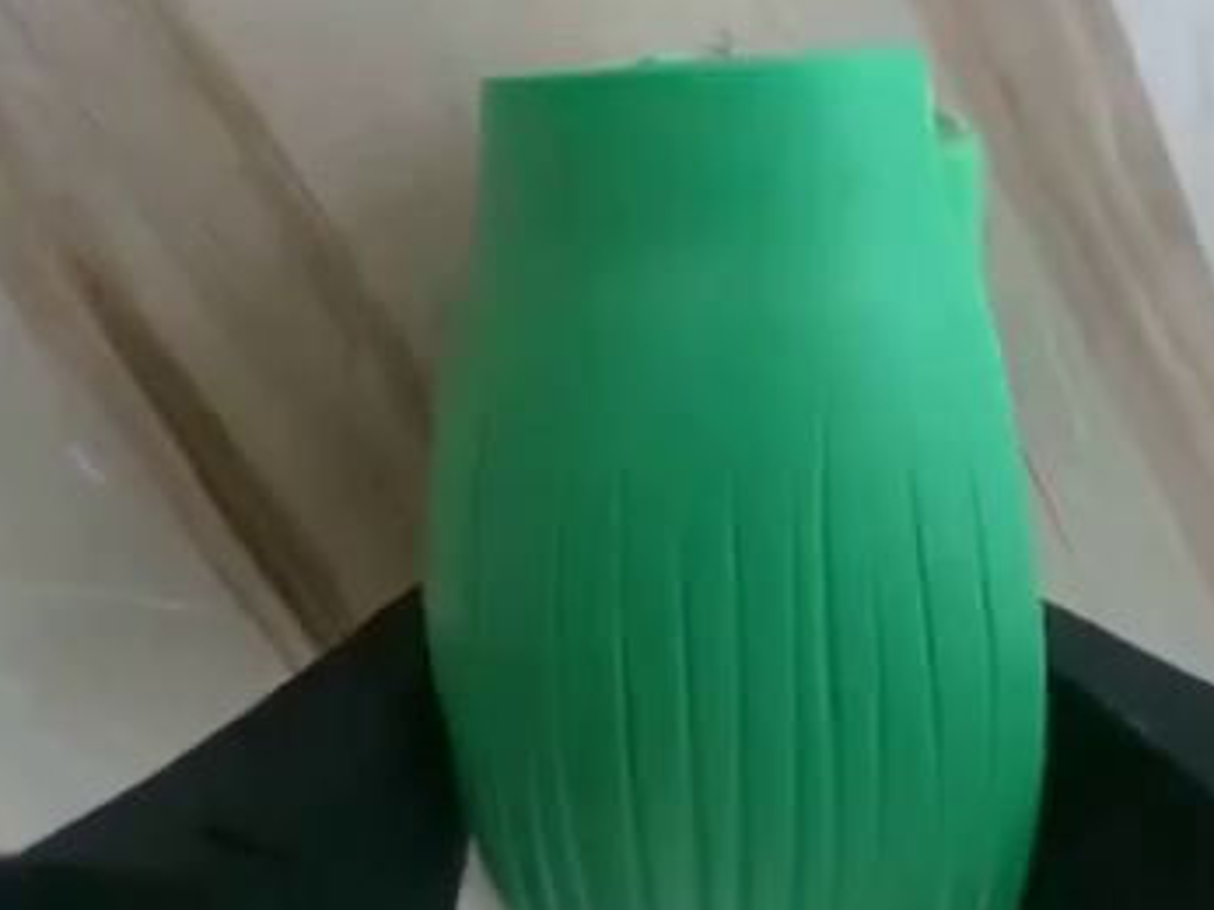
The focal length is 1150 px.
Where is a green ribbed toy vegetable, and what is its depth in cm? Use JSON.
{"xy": [736, 530], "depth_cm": 7.0}
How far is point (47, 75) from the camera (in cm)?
8.9
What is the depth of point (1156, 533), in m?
0.117
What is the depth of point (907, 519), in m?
0.071
